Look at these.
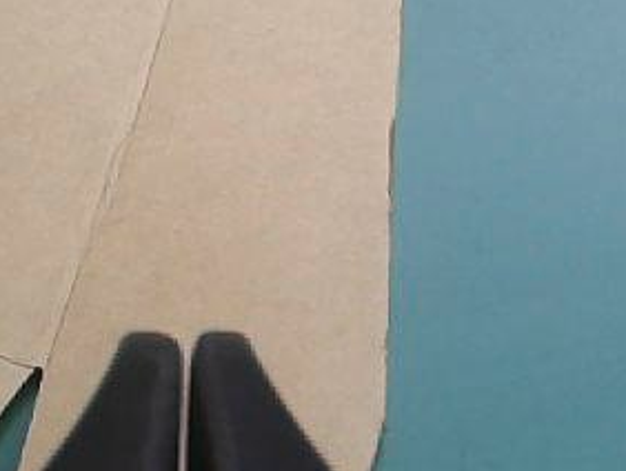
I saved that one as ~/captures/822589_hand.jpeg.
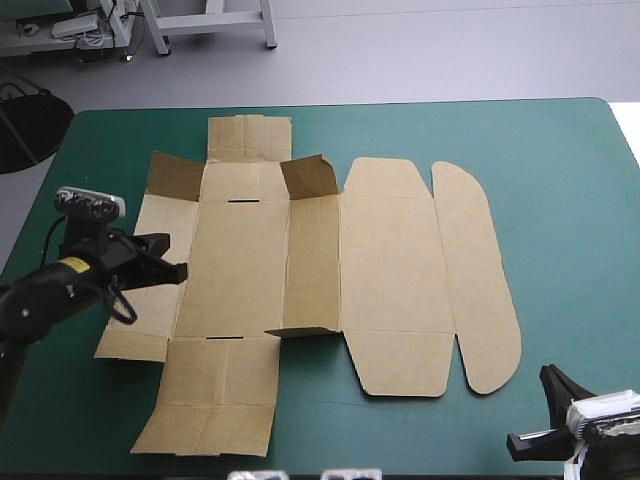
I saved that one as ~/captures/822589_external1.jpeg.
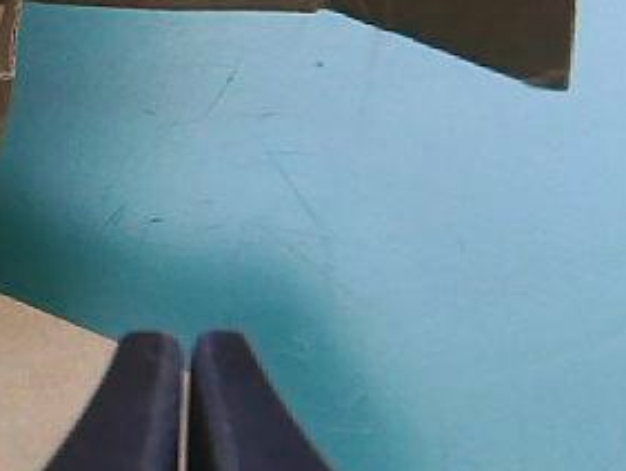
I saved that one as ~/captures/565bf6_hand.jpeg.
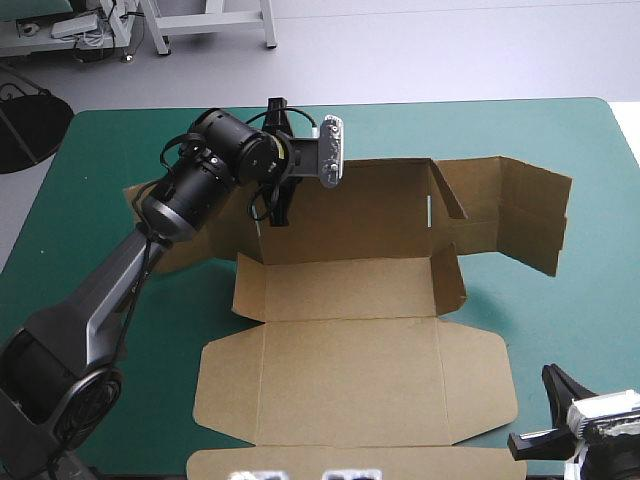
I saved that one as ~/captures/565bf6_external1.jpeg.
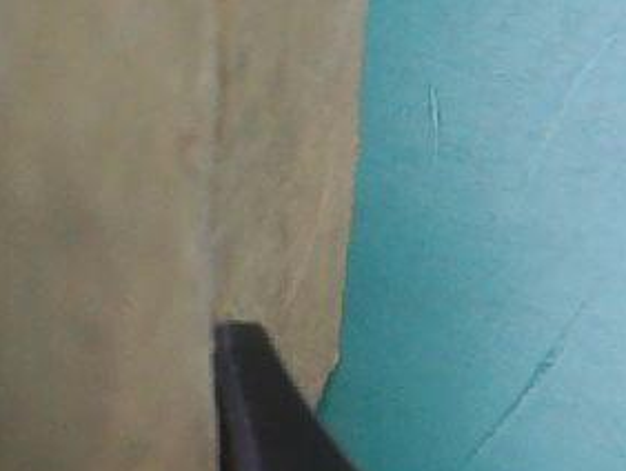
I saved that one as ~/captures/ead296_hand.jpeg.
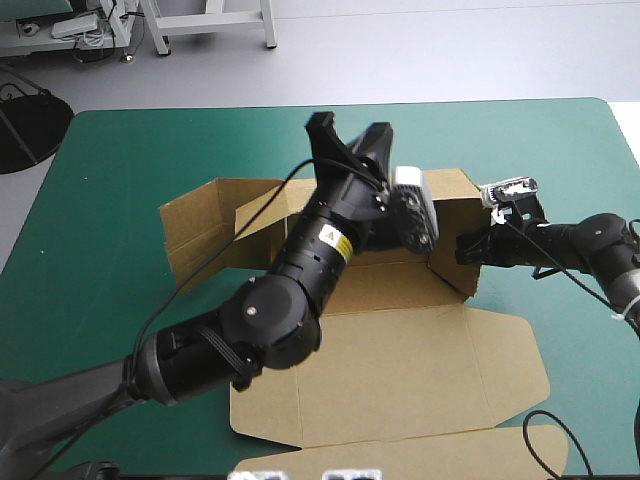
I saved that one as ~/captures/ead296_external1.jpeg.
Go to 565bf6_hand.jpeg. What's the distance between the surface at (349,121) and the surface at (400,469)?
5.7 in
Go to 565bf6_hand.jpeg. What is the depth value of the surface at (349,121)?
16.2 in
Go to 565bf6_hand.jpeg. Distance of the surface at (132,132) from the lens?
15.5 in
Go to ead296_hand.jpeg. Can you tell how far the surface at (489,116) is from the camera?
8.6 in
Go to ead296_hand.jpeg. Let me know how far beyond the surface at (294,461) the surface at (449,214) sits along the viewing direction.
4.8 in
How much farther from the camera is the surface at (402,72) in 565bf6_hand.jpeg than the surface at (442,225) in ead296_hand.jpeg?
8.6 in
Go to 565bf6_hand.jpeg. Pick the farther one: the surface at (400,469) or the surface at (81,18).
The surface at (81,18)
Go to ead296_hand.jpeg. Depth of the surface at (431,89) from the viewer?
8.7 in
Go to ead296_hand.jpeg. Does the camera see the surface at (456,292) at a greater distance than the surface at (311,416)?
Yes
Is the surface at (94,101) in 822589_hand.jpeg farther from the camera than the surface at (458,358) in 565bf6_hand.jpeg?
Yes
